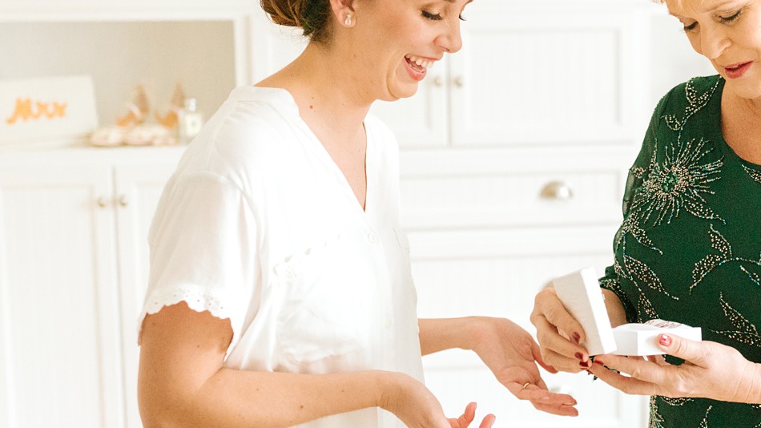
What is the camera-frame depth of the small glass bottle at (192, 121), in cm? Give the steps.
Edges: (187, 97), (190, 141)
Real size across the view ~ 13.0 cm
Size in the image = sqrt((190 - 187)**2 + (141 - 97)**2) = 44 px
Focal length ~ 990 px
Distance = focal length * real size / size in the image = 990 * 13.0 / 44 = 292.5 cm
